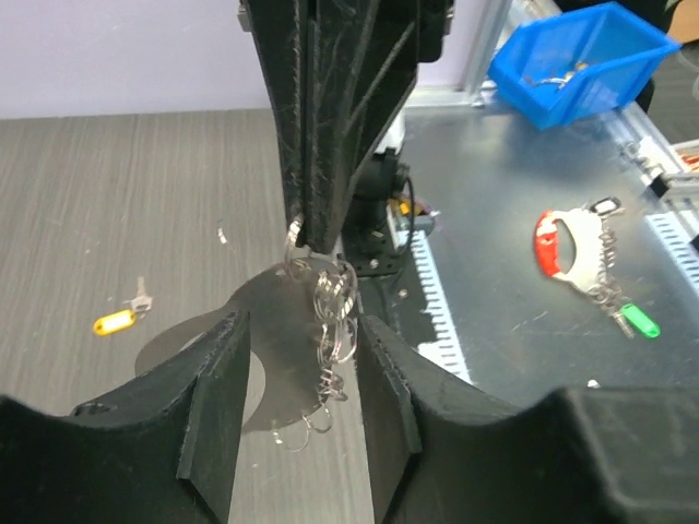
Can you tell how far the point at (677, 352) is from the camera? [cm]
It's about 59.6 cm away.
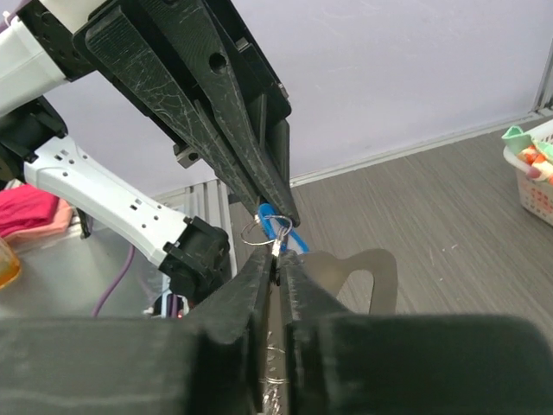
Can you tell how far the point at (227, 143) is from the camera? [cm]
It's about 17.5 cm away.
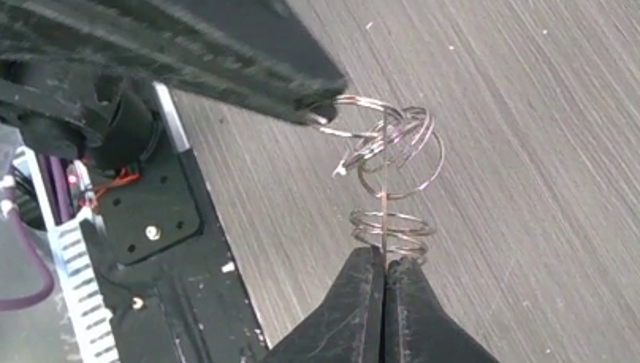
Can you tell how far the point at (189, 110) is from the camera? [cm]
It's about 56.2 cm away.
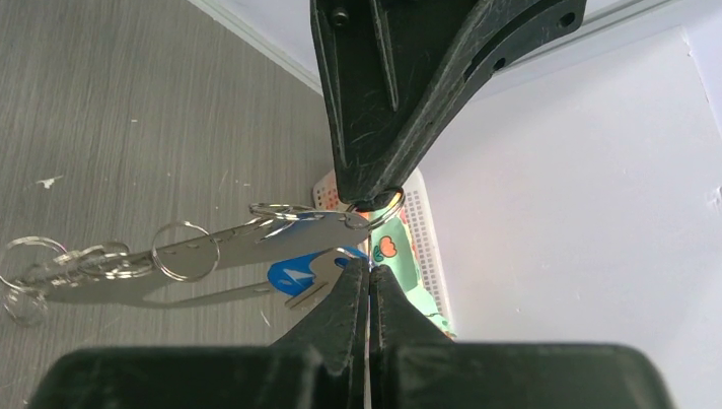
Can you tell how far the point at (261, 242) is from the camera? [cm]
It's about 16.5 cm away.
